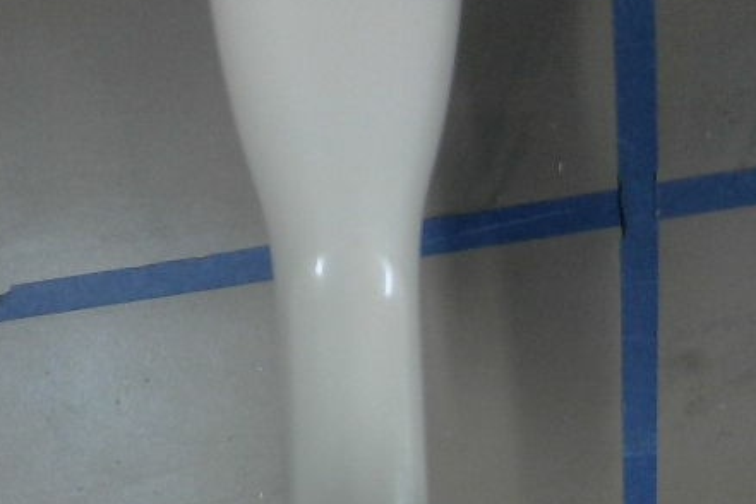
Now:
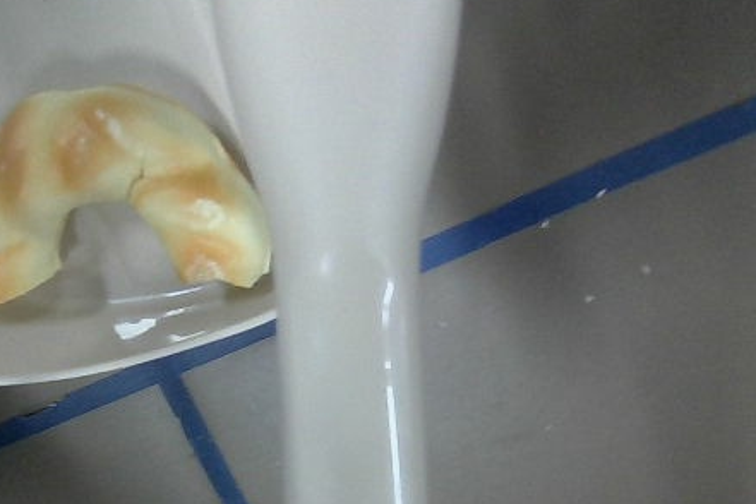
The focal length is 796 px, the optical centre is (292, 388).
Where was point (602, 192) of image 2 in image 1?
out of view
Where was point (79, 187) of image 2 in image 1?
out of view
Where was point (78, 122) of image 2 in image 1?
out of view
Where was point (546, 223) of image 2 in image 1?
out of view
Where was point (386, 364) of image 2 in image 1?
moved
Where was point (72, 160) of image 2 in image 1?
out of view
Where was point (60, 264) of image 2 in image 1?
out of view
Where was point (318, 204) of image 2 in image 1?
moved
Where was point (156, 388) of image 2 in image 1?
out of view
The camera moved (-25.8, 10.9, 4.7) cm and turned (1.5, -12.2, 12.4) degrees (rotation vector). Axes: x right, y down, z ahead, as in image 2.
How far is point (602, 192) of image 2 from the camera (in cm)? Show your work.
In image 1: out of view, so can't triangulate
Estimated depth: about 24.3 cm
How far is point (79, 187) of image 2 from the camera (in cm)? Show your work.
In image 1: out of view, so can't triangulate
Estimated depth: about 24.8 cm
